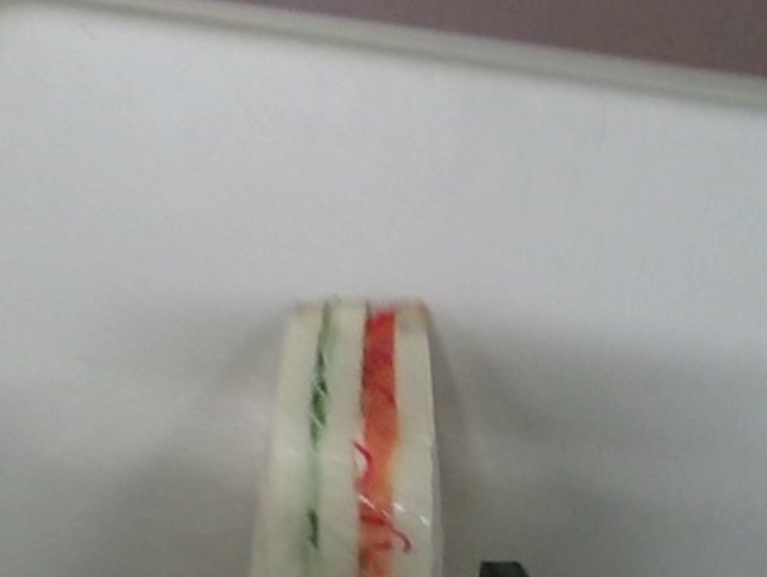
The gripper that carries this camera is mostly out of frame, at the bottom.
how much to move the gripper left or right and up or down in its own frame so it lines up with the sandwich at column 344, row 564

The gripper should go 2.8 centimeters to the right and 4.2 centimeters down.

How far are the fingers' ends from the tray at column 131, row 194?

About 17.3 centimeters from the tray at column 131, row 194.

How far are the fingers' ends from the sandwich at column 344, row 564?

About 10.0 centimeters from the sandwich at column 344, row 564.

